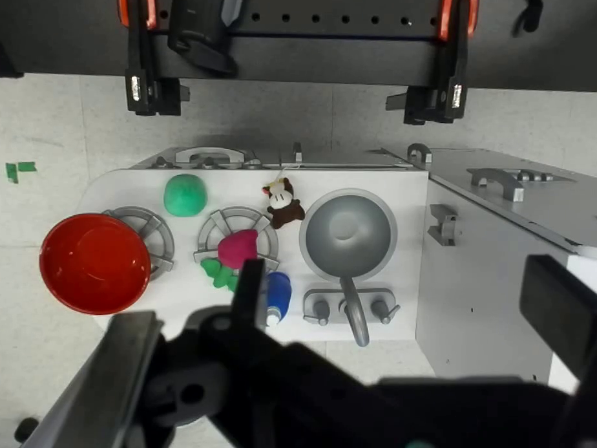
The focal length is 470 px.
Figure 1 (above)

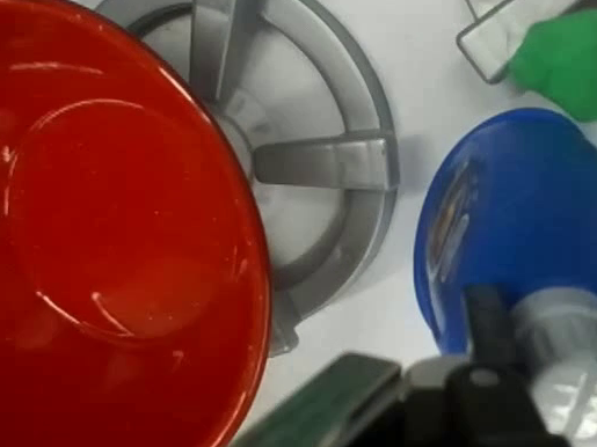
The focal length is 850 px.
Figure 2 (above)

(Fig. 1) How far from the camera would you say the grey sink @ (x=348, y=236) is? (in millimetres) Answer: The distance between the camera and the grey sink @ (x=348, y=236) comes out to 812 millimeters.
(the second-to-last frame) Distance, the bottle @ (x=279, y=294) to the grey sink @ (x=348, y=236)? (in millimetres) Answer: A straight line from the bottle @ (x=279, y=294) to the grey sink @ (x=348, y=236) would be 158 millimeters long.
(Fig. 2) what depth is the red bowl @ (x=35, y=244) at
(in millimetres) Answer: The camera sees the red bowl @ (x=35, y=244) at a depth of 329 millimeters.
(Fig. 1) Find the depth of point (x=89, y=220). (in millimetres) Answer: The z-distance from the camera to point (x=89, y=220) is 704 millimeters.
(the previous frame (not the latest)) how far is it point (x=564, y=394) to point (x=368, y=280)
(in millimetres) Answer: The distance separating point (x=564, y=394) and point (x=368, y=280) is roughly 730 millimeters.
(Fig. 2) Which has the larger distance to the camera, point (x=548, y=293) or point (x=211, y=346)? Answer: Between point (x=548, y=293) and point (x=211, y=346), the more distant from the lens is point (x=211, y=346).
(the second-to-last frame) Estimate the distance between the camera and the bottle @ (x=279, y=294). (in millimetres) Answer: The bottle @ (x=279, y=294) has a depth from the camera of 765 millimeters.
